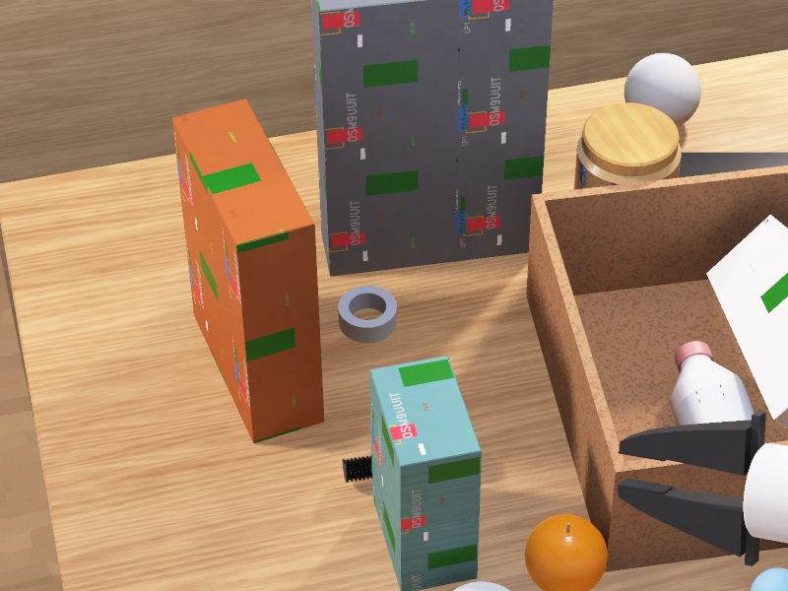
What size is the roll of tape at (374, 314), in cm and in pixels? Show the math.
Actual size ≈ 4.8 cm
Endpoints: (339, 314), (396, 314)
Size in pixels = 396 - 339 = 57 px
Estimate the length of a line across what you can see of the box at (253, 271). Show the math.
Actual size ≈ 27.3 cm
Endpoints: (235, 101), (272, 436)
Size in pixels = √((272 - 235)² + (436 - 101)²) = 337 px
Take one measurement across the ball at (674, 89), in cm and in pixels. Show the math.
Actual size ≈ 6.8 cm
Endpoints: (631, 69), (698, 101)
Size in pixels = √((698 - 631)² + (101 - 69)²) = 74 px
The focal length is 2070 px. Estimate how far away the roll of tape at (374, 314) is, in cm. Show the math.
Depth = focal length × actual size / size in pixels = 2070 × 4.8 / 57 = 174.3 cm
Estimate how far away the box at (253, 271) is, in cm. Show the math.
Depth = focal length × actual size / size in pixels = 2070 × 27.3 / 337 = 167.7 cm
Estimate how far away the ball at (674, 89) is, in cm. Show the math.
Depth = focal length × actual size / size in pixels = 2070 × 6.8 / 74 = 190.2 cm
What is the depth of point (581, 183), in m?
1.76
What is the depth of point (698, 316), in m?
1.77
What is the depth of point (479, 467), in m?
1.49
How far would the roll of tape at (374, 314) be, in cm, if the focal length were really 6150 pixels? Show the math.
Depth = focal length × actual size / size in pixels = 6150 × 4.8 / 57 = 517.9 cm
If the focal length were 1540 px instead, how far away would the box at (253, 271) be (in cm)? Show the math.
Depth = focal length × actual size / size in pixels = 1540 × 27.3 / 337 = 124.8 cm
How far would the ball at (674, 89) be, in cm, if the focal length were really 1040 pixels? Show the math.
Depth = focal length × actual size / size in pixels = 1040 × 6.8 / 74 = 95.6 cm
